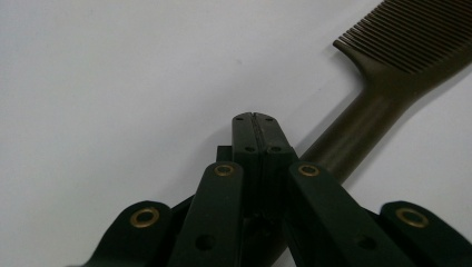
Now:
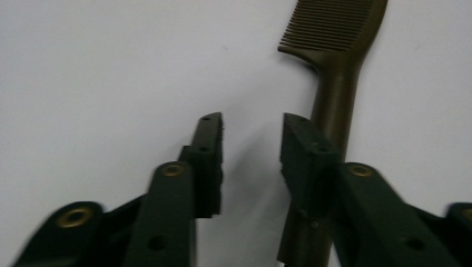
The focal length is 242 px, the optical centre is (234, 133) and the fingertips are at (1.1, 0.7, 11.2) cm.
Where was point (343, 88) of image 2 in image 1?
[381, 114]
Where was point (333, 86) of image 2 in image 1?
[369, 105]
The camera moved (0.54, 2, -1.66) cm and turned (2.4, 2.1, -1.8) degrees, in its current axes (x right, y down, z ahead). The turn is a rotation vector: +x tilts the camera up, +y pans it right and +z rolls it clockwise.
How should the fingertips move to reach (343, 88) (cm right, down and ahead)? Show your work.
In image 1: (381, 114)
Lens distortion: small
With the camera's turn undone = (381, 114) rotated by (-2.4, -2.1, 1.8) degrees = (369, 129)
Shift in y = 129 − 88 = 41 px
Pixels from centre = 129 − 133 = -4 px
Depth = (focal length × move down − pixels from centre × move ahead) / shift = (242 × 2 − (-4) × (-1.66)) / 41 = (484 − 6.64) / 41 = 477.36 / 41 = 11.6 cm
Right of the camera = (x − centre x) × depth / focal length = (343 − 234) × 11.6 / 242 = 5.2 cm
Down from the camera = (y − centre y) × depth / focal length = (88 − 133) × 11.6 / 242 = -2.2 cm
From the fingertips = (right, down, depth) − fingertips = (5.2, -2.2, 11.6) − (1.1, 0.7, 11.2) = (4.1, -2.9, 0.4) cm
If I closed now, would that point be between the fingertips? no
